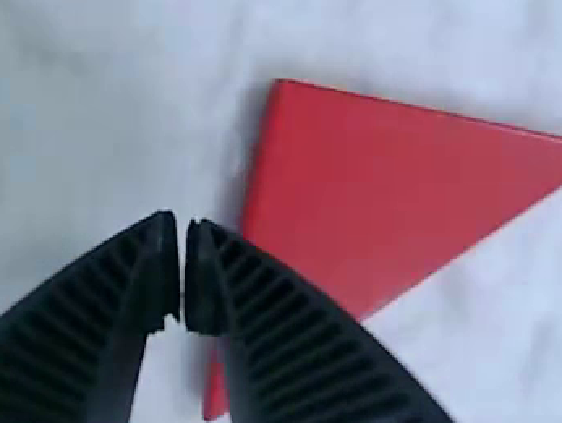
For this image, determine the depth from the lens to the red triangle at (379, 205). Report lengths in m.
Along the camera's viewing axis, the red triangle at (379, 205) is 0.150 metres out.
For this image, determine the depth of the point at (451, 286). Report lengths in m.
Along the camera's viewing axis, the point at (451, 286) is 0.152 metres out.
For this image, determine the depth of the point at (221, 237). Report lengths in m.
Along the camera's viewing axis, the point at (221, 237) is 0.122 metres out.
